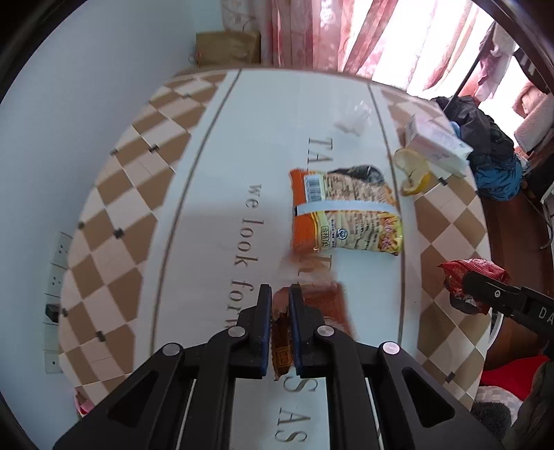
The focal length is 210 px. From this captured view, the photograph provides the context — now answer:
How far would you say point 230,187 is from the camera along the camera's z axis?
205 mm

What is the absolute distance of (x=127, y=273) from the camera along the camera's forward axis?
17.6 cm

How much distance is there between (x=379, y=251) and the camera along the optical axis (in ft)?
0.585

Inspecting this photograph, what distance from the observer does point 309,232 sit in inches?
7.02

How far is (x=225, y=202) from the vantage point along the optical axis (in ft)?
0.656

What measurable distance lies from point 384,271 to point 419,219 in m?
0.075

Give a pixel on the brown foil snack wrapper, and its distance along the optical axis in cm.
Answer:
(333,304), 14.2 cm

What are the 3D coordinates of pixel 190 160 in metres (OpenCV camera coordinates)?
(-0.101, -0.085, 0.220)

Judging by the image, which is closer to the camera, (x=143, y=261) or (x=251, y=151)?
(x=143, y=261)

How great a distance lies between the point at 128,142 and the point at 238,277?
0.876 ft

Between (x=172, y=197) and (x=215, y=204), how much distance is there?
52 millimetres

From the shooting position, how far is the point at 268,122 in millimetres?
238

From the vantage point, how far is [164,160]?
0.223 m

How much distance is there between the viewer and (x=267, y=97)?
25.7 cm

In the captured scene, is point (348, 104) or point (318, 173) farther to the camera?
point (348, 104)

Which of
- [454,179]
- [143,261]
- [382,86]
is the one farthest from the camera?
[382,86]

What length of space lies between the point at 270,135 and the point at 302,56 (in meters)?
0.691

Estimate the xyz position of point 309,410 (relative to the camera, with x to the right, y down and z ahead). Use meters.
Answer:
(0.028, 0.151, 0.133)
